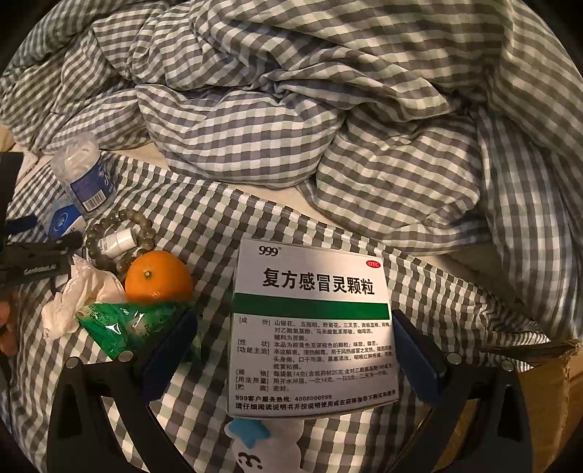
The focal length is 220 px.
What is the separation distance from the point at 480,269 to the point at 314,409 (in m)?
0.29

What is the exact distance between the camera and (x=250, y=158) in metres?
0.21

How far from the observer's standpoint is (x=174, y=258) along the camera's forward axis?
0.15 meters

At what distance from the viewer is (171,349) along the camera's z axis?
7.6cm

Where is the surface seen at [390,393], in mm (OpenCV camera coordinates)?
(44, 67, 77)

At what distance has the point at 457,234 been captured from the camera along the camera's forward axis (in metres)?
0.20

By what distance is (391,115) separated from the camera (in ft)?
0.54

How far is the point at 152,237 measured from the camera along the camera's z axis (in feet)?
0.61

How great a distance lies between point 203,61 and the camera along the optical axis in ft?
0.54

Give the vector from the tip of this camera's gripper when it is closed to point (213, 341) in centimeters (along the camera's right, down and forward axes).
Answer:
(-6.0, 3.7, 2.3)

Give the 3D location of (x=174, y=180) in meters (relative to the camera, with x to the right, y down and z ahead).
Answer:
(-0.137, -0.075, 0.231)

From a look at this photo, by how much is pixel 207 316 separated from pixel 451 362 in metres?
0.16

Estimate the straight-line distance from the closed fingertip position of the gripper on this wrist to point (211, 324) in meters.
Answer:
0.07

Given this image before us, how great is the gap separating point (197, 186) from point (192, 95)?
12.6cm

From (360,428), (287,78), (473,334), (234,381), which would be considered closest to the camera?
(234,381)

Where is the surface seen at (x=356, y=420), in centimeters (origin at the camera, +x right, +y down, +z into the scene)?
(5.2, 14.1, 13.2)

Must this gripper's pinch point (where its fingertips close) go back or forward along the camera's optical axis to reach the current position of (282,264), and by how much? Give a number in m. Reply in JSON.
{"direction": "back", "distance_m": 0.031}

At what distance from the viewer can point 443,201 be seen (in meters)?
0.19

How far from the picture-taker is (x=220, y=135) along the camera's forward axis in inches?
8.28

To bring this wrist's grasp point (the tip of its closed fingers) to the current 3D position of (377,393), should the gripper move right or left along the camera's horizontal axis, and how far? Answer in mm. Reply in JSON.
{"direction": "right", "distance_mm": 36}

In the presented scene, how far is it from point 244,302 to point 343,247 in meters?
0.15

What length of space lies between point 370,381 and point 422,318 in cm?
16.2

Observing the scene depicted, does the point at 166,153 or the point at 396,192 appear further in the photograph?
the point at 166,153

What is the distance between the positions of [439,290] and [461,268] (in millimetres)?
65

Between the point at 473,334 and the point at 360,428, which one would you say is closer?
the point at 360,428

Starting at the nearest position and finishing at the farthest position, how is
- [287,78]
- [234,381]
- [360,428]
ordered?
[234,381] < [360,428] < [287,78]

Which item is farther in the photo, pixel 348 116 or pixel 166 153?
pixel 166 153
